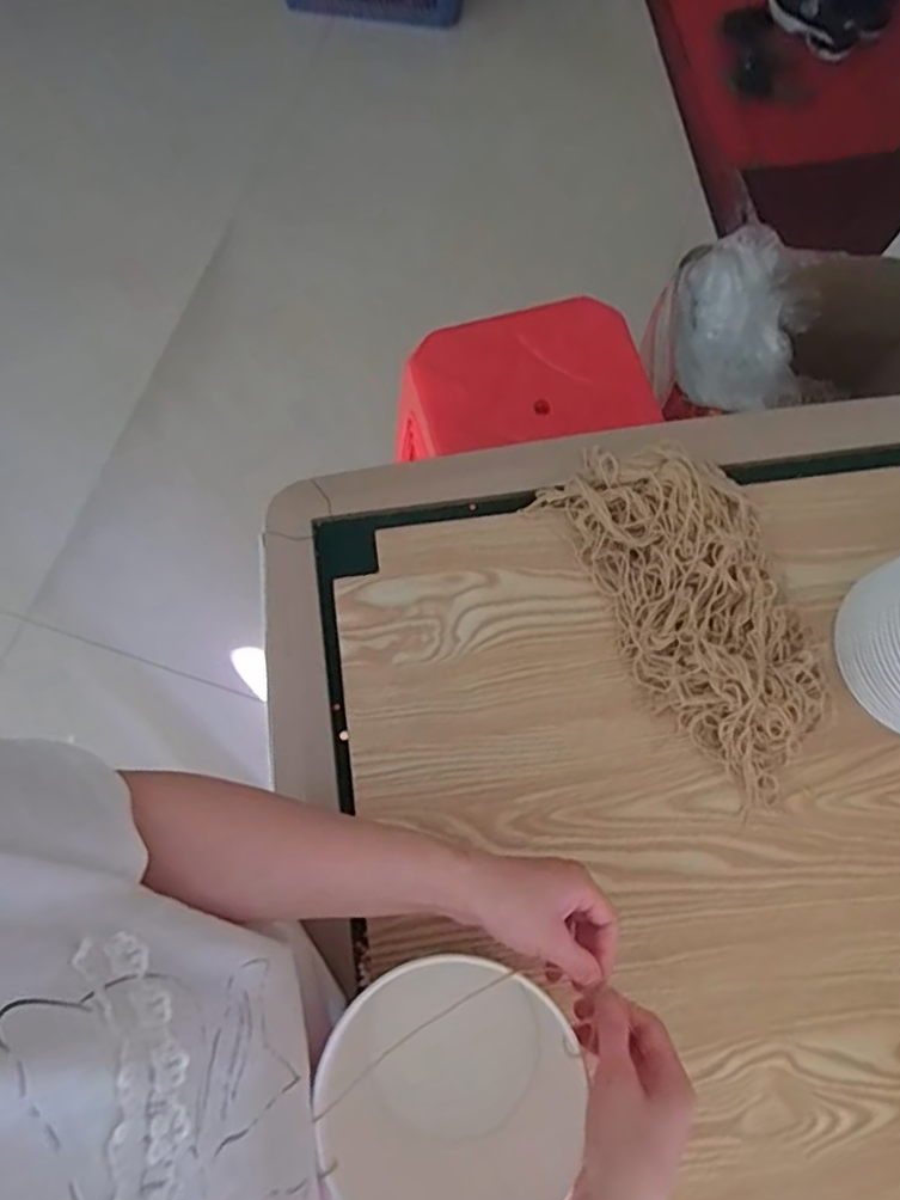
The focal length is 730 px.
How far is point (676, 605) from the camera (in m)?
0.585
